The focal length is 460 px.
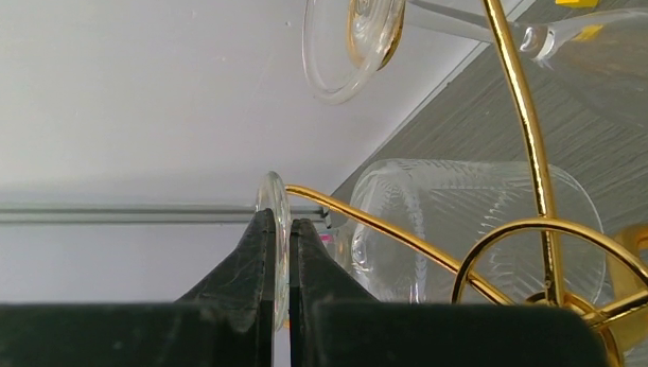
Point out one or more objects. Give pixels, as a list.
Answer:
- wine glass (272, 194)

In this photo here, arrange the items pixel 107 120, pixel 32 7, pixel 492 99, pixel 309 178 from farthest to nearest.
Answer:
pixel 309 178 > pixel 107 120 > pixel 492 99 > pixel 32 7

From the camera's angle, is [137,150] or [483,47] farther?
[137,150]

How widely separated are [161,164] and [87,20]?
0.299 meters

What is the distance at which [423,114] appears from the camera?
2.142 ft

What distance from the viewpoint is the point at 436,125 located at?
0.628 metres

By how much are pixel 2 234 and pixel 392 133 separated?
65.6cm

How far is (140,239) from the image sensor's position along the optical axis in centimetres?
81.3

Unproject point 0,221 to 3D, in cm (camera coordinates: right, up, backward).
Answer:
(-53.2, -6.2, -71.5)

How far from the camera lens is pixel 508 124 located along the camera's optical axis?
20.43 inches

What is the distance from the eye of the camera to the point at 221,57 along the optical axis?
0.520m

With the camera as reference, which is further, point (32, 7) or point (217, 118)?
point (217, 118)

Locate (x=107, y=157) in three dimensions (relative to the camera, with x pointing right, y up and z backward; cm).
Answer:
(-32.0, 3.9, -65.6)

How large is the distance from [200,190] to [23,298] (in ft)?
1.070

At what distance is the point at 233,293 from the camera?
0.084 meters

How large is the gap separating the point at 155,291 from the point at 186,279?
0.187 ft

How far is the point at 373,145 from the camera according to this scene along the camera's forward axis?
2.512 feet

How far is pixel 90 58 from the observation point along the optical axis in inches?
18.98
